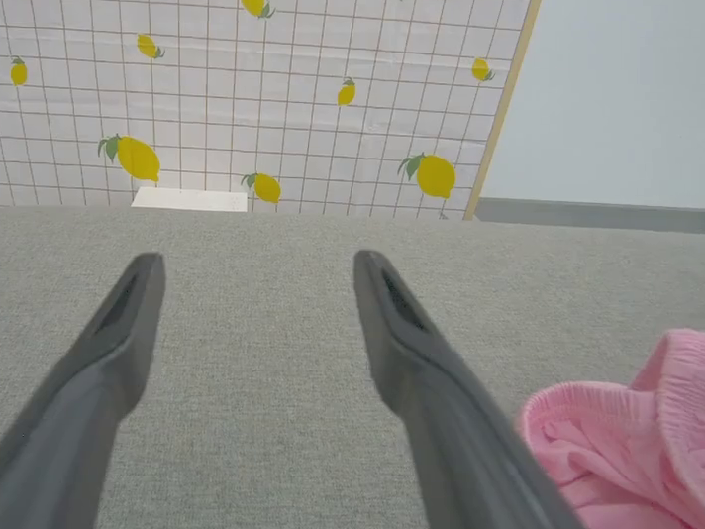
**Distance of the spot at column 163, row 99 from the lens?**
78.1 cm

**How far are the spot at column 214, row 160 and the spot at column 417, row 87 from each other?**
37.3 cm

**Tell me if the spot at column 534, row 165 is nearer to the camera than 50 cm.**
No

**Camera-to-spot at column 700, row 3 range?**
105.4 cm

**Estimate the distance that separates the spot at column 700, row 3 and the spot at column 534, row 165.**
41.4 cm

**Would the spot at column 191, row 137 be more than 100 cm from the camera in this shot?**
No

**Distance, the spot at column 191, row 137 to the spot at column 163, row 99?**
8.1 cm

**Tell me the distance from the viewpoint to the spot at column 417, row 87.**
86.0 cm

